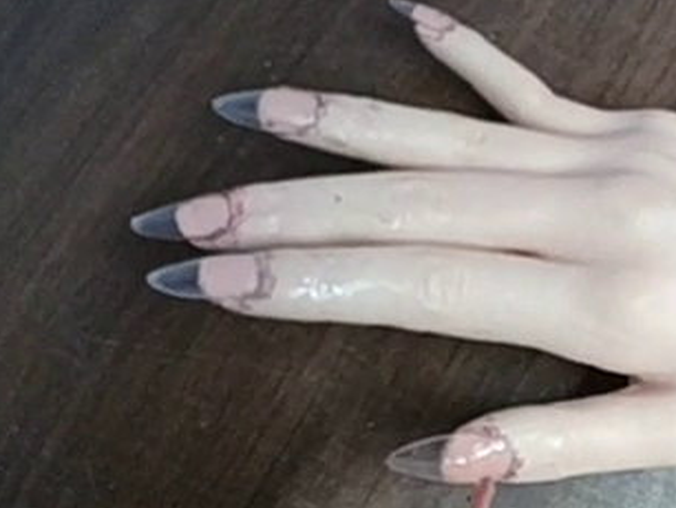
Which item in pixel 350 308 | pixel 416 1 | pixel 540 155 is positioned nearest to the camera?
pixel 350 308

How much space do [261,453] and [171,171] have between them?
0.07 metres

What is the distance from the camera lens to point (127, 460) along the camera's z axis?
0.532ft

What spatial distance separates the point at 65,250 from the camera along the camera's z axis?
0.17m

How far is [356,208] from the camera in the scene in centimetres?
15.1

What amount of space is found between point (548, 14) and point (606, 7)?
0.02m

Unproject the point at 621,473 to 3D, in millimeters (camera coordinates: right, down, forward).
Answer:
(67, 54, 165)

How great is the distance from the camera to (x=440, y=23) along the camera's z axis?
17.7 centimetres

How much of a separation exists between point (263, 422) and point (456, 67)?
98 millimetres

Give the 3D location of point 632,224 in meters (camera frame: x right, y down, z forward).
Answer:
(0.064, -0.006, 0.152)

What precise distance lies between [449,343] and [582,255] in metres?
0.04

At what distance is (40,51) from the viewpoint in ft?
0.62

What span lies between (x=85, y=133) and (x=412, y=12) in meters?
0.09

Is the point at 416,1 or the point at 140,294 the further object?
the point at 416,1

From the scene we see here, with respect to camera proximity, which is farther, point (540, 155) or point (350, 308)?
point (540, 155)

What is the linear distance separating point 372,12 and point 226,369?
0.10 meters

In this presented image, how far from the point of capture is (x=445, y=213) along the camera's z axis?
0.15 m

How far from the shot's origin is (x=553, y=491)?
0.536 ft

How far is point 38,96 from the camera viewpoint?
0.18 metres

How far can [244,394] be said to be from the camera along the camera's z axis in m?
0.17

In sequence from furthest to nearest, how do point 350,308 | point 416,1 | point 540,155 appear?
point 416,1 → point 540,155 → point 350,308

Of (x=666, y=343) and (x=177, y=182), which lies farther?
(x=177, y=182)

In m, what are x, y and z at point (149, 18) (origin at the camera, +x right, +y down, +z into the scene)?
(-0.053, -0.063, 0.192)
